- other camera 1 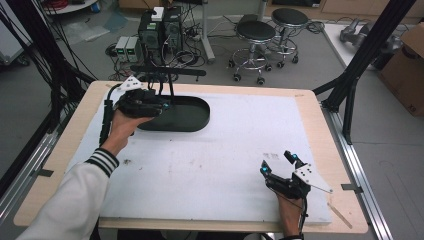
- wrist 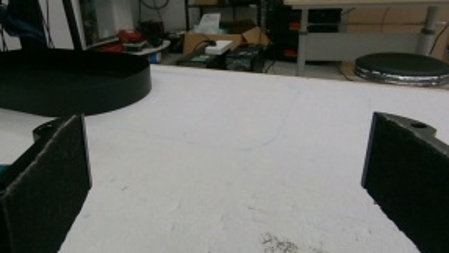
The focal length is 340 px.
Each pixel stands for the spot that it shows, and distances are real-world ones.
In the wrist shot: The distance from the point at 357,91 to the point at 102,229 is 33.6 cm.
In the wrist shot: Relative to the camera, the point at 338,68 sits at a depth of 226.2 cm.
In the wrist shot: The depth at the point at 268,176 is 25.6 cm.
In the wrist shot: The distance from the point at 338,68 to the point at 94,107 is 213.0 cm.
